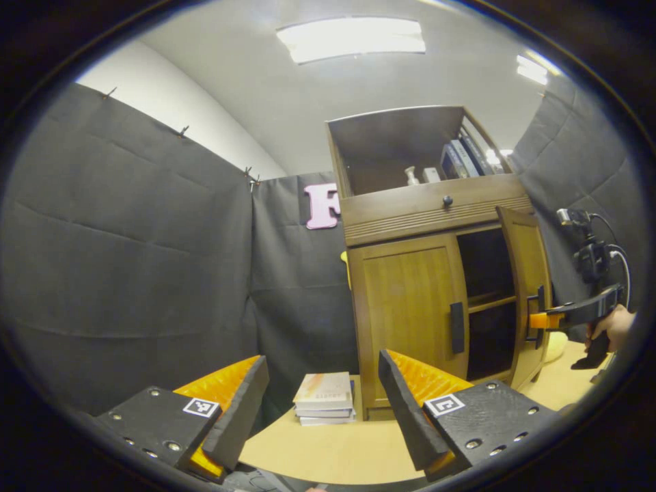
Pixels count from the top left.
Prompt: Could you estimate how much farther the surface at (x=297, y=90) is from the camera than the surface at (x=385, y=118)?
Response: 95.5 centimetres

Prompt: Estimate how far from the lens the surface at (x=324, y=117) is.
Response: 215.2 centimetres

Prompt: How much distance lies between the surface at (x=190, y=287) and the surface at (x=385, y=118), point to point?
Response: 118.8 centimetres

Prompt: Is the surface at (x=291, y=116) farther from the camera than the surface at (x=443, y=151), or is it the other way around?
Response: the surface at (x=291, y=116)

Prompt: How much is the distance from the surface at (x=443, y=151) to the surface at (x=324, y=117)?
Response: 191.1 centimetres

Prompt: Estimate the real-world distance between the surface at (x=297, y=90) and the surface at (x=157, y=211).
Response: 202.1 centimetres

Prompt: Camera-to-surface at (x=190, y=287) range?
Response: 79.0 centimetres

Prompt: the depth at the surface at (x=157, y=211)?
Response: 72.9 centimetres

